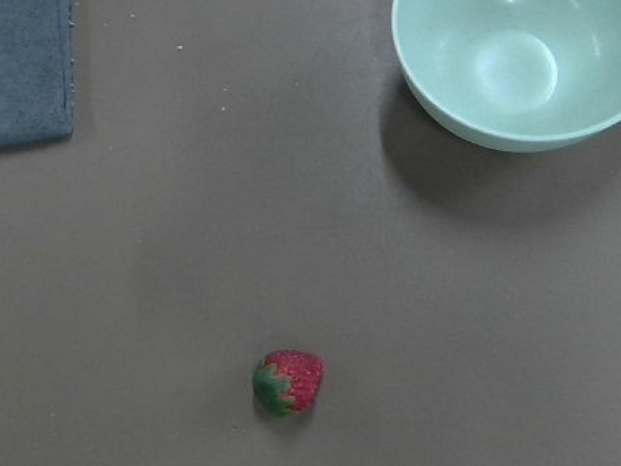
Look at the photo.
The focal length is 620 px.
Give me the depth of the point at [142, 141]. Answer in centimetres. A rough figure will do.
The distance between the lens and the point at [142, 141] is 37 centimetres.
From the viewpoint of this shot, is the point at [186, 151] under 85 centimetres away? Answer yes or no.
Yes.
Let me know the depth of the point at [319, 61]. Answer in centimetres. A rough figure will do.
Seen from the camera, the point at [319, 61] lies at a depth of 37 centimetres.
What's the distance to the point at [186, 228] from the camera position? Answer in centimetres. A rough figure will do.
The z-distance from the camera to the point at [186, 228] is 35 centimetres.
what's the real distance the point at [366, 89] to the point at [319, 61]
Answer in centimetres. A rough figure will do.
The distance of the point at [366, 89] from the point at [319, 61] is about 3 centimetres.
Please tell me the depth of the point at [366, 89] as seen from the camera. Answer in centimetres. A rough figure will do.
From where the picture was taken, the point at [366, 89] is about 37 centimetres away.
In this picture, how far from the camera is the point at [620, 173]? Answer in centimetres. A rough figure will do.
The camera sees the point at [620, 173] at a depth of 34 centimetres.
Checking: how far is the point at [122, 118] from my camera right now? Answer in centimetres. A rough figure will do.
Seen from the camera, the point at [122, 118] lies at a depth of 38 centimetres.
